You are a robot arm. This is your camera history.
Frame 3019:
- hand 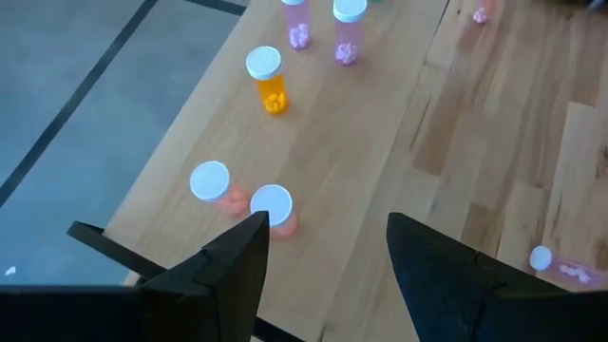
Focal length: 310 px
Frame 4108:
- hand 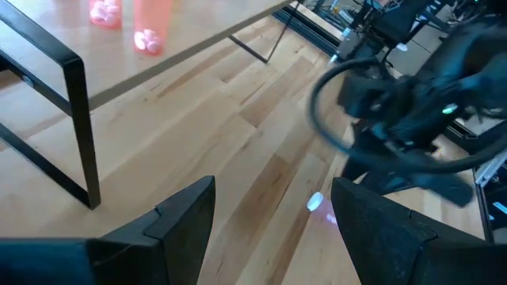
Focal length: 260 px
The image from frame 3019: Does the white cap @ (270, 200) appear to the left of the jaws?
Yes.
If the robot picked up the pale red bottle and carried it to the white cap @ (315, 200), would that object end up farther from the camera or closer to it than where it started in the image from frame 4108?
Farther.
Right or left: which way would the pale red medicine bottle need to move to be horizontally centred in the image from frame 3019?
Right.
